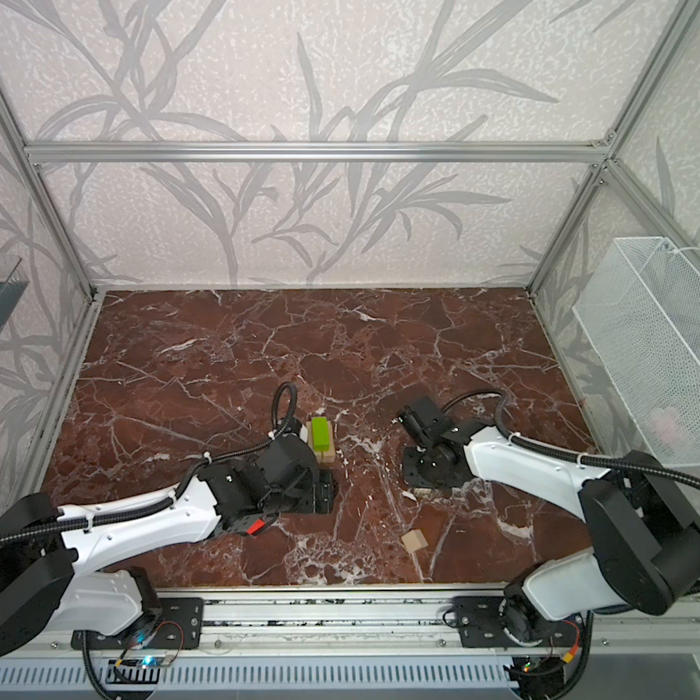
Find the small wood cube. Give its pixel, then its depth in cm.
(414, 541), 82.9 cm
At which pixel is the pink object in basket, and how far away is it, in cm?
(662, 422), 76.4 cm
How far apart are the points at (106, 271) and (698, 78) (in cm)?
128.9
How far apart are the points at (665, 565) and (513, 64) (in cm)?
83.2
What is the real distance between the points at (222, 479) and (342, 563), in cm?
35.0
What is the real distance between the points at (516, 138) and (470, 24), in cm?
26.2
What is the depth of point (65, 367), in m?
1.135
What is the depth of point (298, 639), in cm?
74.0
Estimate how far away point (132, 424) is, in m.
0.993
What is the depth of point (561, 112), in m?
0.930
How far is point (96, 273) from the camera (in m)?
1.243
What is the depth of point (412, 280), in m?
1.277
